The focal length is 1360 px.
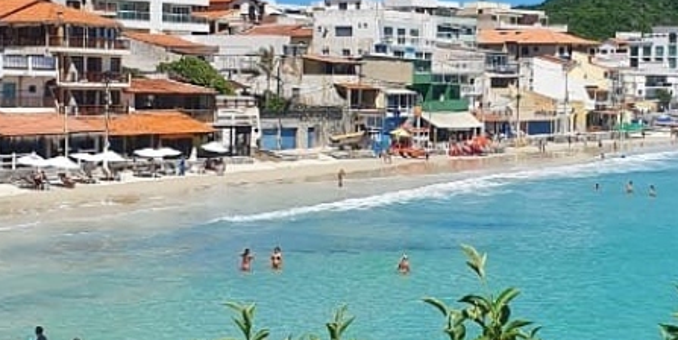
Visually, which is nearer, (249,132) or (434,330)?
(434,330)

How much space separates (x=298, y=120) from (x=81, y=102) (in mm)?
17488

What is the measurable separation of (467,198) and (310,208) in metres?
11.0

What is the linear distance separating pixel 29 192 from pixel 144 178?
8.31m

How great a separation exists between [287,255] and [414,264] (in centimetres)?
412

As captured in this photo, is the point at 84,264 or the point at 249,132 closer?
the point at 84,264

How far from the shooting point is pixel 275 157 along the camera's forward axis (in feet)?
244

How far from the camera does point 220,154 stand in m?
69.3

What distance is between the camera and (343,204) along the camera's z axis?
190 feet

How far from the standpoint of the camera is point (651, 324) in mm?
30911

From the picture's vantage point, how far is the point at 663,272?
40324 millimetres

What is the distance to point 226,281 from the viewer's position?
36592 millimetres

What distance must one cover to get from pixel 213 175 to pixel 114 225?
1753cm

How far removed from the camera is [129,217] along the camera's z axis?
5022 cm

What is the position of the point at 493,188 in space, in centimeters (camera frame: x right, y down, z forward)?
(791, 97, 6907)

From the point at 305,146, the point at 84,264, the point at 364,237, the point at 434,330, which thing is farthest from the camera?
the point at 305,146

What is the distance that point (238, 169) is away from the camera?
68.8 m

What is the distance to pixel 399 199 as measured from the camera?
202ft

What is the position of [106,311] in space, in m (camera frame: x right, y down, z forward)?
(-5.30, 3.26, 31.49)

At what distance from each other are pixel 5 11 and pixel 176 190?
43.4 ft

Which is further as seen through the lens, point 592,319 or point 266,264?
point 266,264

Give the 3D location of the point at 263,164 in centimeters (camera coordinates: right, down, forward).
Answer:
(-393, -27, 7134)

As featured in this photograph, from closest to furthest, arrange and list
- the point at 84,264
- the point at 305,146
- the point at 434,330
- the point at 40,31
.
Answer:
the point at 434,330
the point at 84,264
the point at 40,31
the point at 305,146
